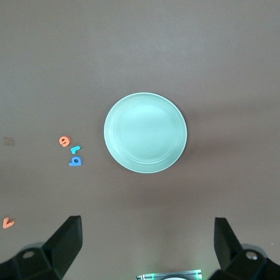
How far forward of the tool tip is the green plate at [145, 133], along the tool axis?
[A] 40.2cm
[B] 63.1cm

[A]

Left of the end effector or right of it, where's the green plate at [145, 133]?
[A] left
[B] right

[A]

